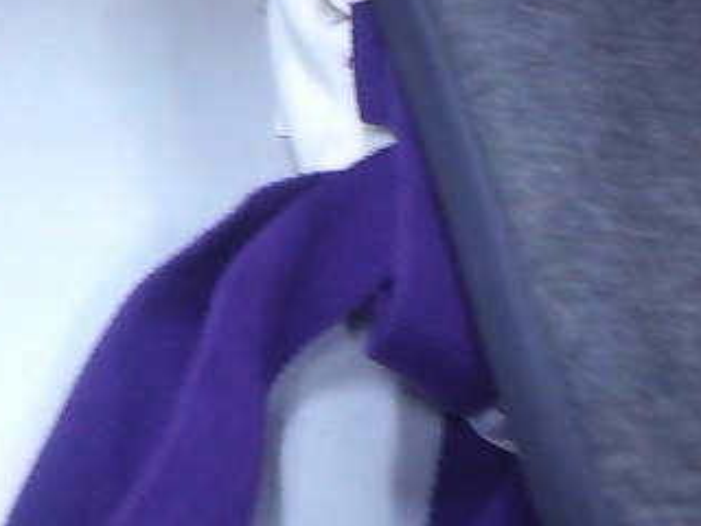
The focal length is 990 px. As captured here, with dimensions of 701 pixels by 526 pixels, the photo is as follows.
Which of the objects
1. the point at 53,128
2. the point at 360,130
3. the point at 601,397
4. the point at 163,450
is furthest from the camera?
the point at 53,128

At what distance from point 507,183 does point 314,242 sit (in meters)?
0.066

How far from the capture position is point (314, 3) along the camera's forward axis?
13.09 inches

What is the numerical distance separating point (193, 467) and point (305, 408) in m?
0.069

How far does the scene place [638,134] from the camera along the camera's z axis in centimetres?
23.0

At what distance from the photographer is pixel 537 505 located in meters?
0.176

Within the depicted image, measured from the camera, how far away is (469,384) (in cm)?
22.7

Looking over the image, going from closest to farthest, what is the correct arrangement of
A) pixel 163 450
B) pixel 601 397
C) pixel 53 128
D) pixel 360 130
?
pixel 601 397, pixel 163 450, pixel 360 130, pixel 53 128

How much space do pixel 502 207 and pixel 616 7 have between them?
0.085 meters

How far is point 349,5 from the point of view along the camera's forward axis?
0.993ft

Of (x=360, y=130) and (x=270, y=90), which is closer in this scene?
(x=360, y=130)

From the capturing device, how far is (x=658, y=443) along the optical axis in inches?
6.63

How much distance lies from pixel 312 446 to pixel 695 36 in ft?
0.466

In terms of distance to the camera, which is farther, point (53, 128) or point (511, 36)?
point (53, 128)

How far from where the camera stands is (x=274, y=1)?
1.193ft

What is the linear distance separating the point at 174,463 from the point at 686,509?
0.324ft

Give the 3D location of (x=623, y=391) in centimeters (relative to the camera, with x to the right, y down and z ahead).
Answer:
(4.7, 2.2, 17.7)

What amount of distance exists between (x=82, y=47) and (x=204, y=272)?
159mm

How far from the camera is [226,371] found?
8.99 inches

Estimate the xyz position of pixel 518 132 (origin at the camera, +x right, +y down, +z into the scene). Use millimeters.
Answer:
(37, -29, 224)

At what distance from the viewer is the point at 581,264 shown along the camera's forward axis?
0.651ft

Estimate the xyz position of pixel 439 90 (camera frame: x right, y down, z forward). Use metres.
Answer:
(0.021, -0.040, 0.236)

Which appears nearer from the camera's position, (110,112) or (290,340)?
(290,340)
